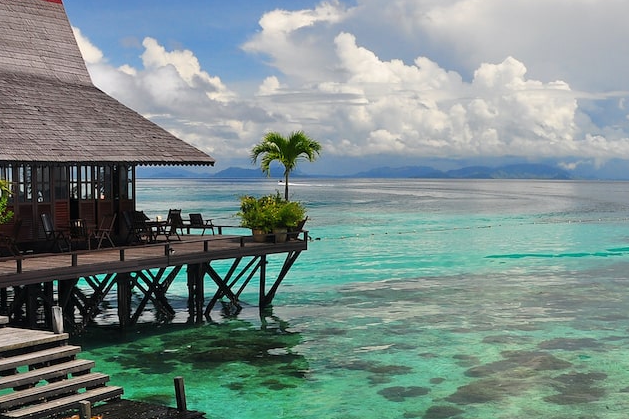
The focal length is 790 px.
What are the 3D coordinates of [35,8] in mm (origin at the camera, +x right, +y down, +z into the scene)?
(-9294, -6687, 28076)

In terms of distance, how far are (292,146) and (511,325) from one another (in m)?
10.0

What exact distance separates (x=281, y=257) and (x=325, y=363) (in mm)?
24410

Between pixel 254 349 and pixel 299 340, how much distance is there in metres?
1.80

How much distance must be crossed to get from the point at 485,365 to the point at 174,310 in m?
12.5

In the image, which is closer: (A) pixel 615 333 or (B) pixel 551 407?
(B) pixel 551 407

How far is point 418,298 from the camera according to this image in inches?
1245

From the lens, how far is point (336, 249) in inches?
2118

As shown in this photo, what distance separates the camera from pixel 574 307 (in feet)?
95.5

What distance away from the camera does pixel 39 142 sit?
21.4 meters

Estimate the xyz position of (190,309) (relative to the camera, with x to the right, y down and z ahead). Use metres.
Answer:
(-4.02, 3.29, 26.18)

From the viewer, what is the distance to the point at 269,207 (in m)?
26.7

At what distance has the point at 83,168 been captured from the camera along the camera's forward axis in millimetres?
23429

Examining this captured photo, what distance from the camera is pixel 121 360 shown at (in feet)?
67.8

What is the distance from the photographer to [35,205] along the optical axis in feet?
73.8

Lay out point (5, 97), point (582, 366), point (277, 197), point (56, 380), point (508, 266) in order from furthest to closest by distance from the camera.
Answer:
point (508, 266) > point (277, 197) > point (5, 97) > point (582, 366) > point (56, 380)

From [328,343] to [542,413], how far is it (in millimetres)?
8399

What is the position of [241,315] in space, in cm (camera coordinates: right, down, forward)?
(-252, 372, 2780)

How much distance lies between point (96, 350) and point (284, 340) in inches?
209

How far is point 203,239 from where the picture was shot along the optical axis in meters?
25.9

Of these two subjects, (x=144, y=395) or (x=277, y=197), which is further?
(x=277, y=197)

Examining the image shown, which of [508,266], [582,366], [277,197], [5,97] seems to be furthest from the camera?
[508,266]

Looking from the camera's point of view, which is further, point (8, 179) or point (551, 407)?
point (8, 179)
